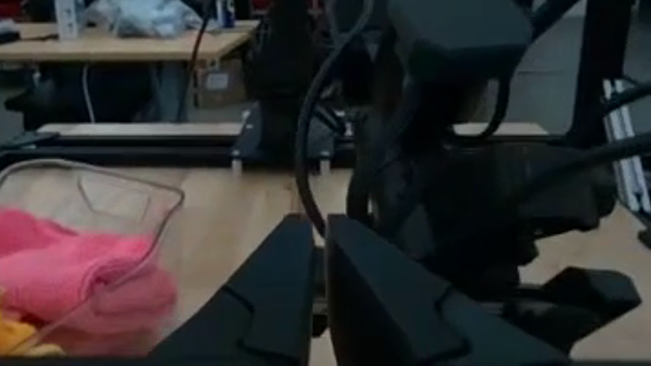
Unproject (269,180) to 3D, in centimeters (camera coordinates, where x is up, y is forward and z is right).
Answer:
(0.4, 69.4, -6.7)

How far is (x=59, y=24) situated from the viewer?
6.862 feet

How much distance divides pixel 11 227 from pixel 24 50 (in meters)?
1.80

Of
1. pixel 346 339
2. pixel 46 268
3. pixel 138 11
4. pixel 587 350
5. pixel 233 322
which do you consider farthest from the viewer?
pixel 138 11

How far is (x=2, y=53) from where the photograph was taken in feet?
6.25

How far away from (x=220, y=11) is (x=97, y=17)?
1.597 ft

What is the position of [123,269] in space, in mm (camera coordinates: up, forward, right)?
(-56, 373, -130)

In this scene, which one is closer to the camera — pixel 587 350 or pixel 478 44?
pixel 478 44

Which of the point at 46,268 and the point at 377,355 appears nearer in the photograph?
the point at 377,355

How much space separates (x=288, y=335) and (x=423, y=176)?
0.24 meters

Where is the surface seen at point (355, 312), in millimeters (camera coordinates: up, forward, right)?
(-18, 85, 4)

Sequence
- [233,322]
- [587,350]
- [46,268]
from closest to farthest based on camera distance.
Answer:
1. [233,322]
2. [46,268]
3. [587,350]

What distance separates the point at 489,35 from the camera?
26.6 cm

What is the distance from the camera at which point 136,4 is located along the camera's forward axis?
2.19 metres

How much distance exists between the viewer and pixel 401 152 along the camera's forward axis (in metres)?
0.31

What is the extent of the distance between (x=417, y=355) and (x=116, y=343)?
353mm

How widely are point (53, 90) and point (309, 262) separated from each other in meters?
2.69

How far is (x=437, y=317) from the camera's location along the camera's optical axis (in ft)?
0.23

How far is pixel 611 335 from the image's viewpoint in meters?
0.44

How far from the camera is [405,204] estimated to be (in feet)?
0.98

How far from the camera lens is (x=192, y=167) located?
2.403 feet

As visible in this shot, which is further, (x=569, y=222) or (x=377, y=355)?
(x=569, y=222)

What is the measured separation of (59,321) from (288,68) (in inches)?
16.39
